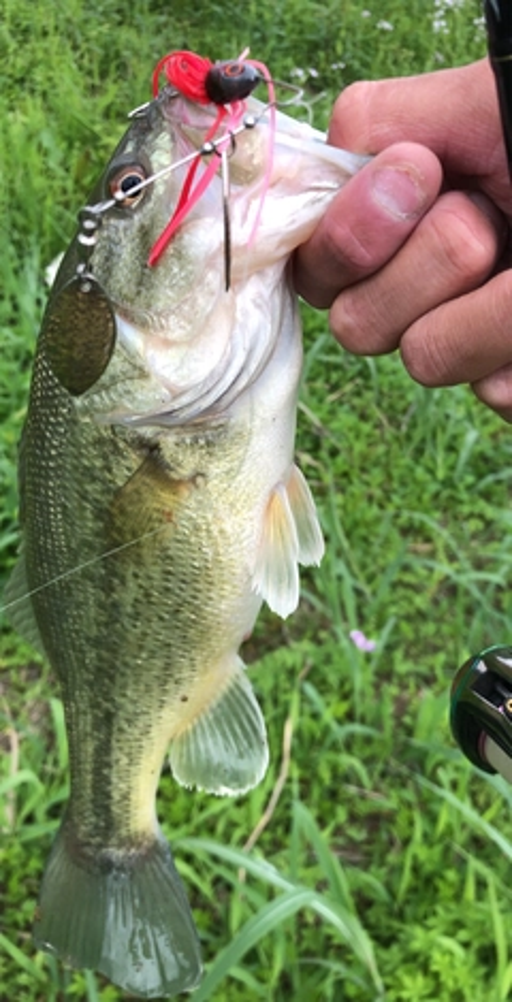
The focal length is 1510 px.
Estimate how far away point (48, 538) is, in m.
0.457
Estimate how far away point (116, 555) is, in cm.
45.1
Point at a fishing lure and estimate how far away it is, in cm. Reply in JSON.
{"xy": [229, 118], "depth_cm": 38.1}
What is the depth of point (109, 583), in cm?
45.8
